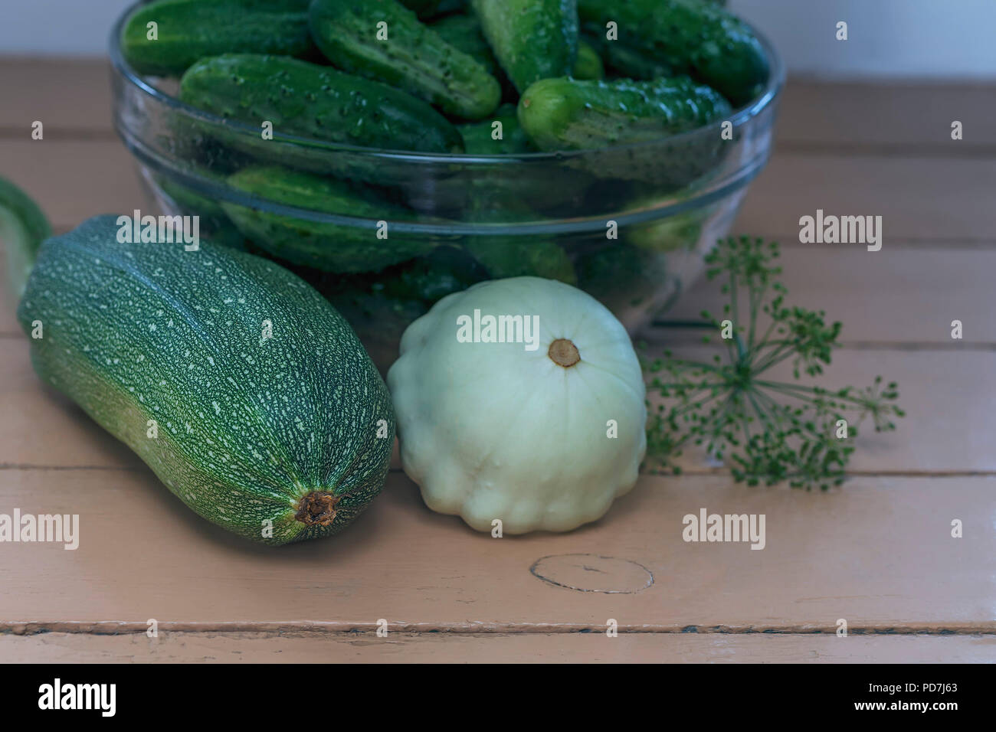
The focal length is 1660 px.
Work out how far the surface at [833, 612] is from the white pattypan squash at [519, 406]. Report lengths in millimetres. Answer: 137 millimetres
Work out how far the surface at [402, 175] is from the surface at [715, 562]. Report lengths in millimetres. Answer: 192 millimetres
What distance separates the white pattypan squash from the camera? Report lengths in millimetres. Answer: 617 millimetres
Could you estimate how far the surface at [715, 562] is from the camera? Report lengths in millimetres. Answer: 629 millimetres
